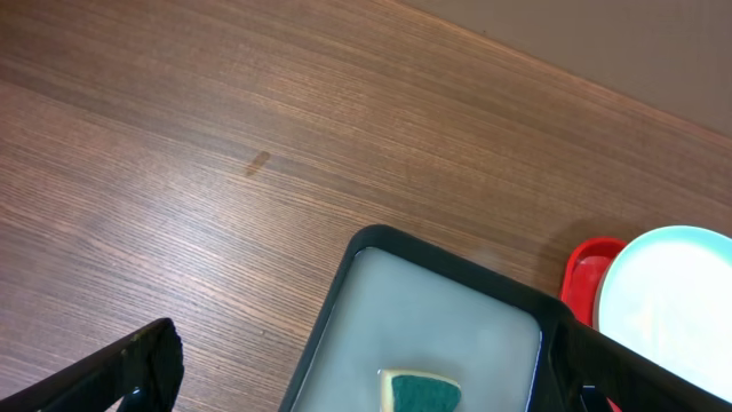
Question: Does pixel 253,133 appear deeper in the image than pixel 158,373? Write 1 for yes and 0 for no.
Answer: 1

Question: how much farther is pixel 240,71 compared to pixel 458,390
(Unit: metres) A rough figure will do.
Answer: 0.09m

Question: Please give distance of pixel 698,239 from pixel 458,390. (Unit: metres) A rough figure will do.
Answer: 0.27m

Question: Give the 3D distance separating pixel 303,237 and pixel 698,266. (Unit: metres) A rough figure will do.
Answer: 0.36m

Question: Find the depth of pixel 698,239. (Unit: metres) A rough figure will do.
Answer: 0.34m

